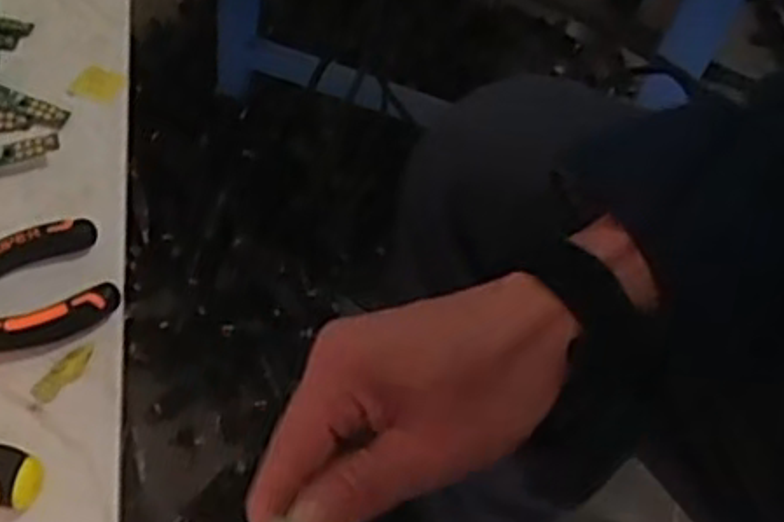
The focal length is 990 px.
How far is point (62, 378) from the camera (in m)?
0.427
